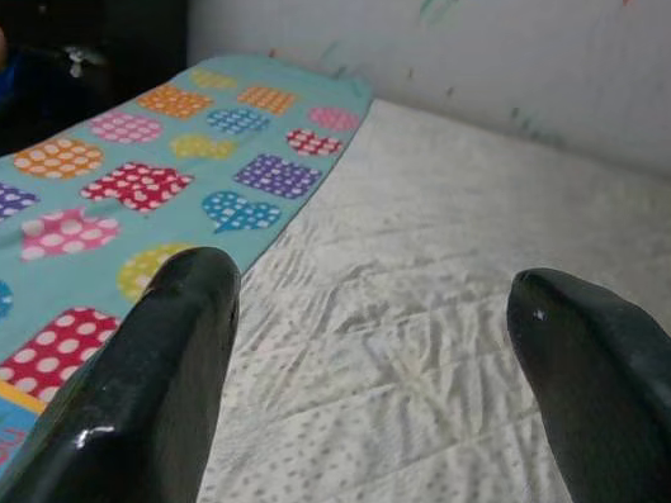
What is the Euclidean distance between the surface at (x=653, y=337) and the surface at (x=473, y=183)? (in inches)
41.0in
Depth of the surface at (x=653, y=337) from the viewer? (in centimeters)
6.9cm
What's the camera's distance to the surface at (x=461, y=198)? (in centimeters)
99.8cm
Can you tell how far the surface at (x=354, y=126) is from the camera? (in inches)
46.8in
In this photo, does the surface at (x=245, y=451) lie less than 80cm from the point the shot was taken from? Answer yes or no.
yes
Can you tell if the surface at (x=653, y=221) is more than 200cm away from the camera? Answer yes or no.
no
